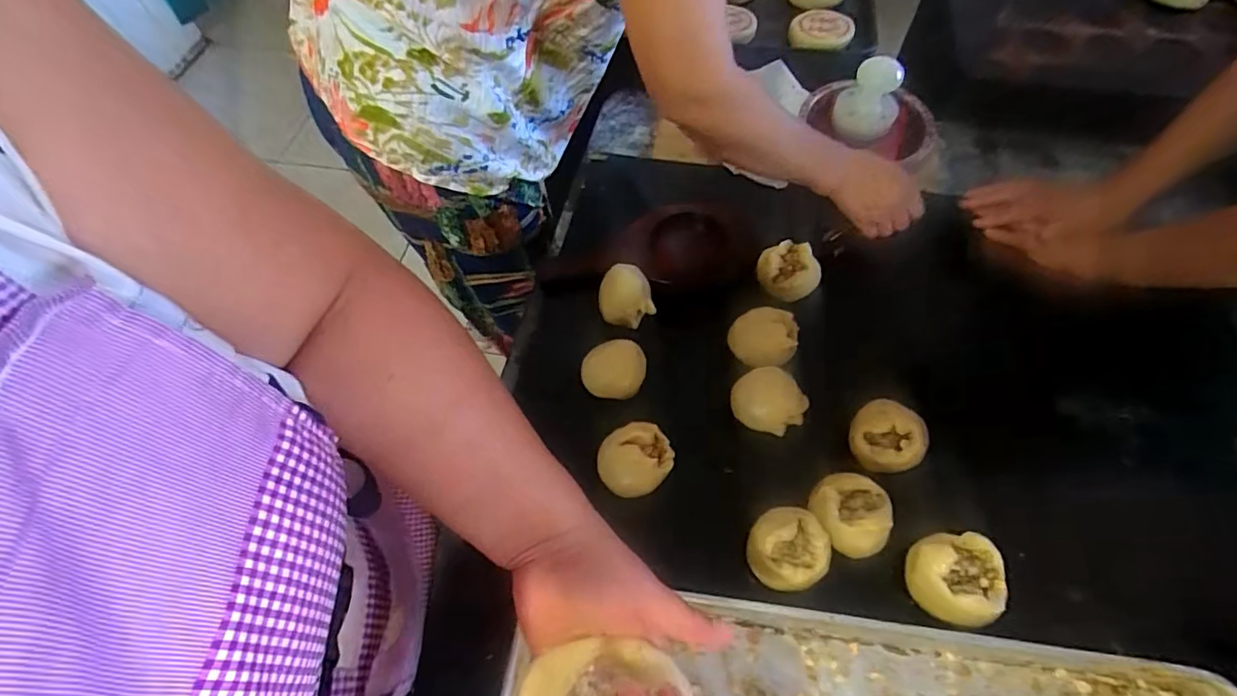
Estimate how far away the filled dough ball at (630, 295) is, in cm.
66.0
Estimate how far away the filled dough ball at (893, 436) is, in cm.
56.9
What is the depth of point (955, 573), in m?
0.492
